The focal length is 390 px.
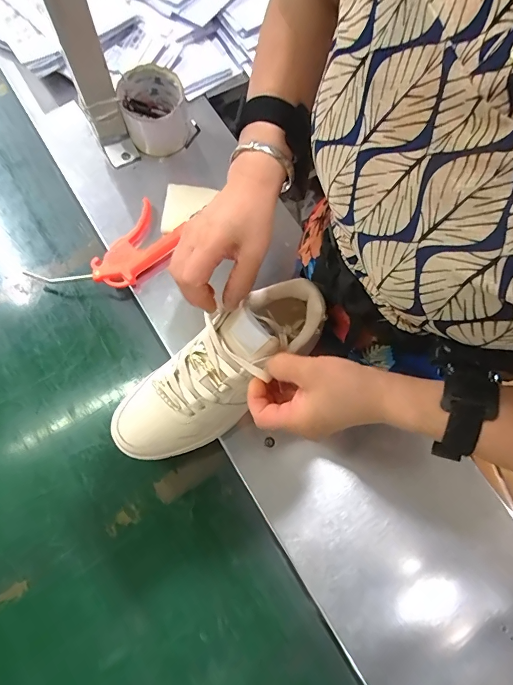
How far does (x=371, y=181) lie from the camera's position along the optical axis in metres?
0.220

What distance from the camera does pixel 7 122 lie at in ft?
1.901

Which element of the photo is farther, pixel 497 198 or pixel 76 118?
pixel 76 118

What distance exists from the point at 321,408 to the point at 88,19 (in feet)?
1.509

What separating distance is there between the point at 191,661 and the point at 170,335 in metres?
0.345

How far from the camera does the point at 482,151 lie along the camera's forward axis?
0.570ft

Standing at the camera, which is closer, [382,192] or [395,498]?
[382,192]

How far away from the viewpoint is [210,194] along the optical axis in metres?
0.539

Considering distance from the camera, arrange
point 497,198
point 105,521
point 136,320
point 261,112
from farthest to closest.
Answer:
point 136,320
point 105,521
point 261,112
point 497,198

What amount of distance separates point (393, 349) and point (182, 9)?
58.7 centimetres

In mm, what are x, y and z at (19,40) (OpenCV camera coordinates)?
(-336, -428, 548)

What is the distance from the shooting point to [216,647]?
40.7cm

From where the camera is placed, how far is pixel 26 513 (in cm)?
43.0

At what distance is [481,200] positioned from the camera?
0.582ft

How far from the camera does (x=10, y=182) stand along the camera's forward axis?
1.771 feet

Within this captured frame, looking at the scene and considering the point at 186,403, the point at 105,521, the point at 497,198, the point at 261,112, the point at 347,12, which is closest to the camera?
the point at 497,198

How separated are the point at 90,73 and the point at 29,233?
0.698 ft

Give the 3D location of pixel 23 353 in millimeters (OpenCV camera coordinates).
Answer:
(-290, 13, 481)

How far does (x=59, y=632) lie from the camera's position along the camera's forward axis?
1.319 feet

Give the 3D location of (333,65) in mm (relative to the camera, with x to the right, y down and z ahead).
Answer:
(45, -160, 224)

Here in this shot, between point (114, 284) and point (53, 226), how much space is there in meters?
0.140

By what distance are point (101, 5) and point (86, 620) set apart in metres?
0.843
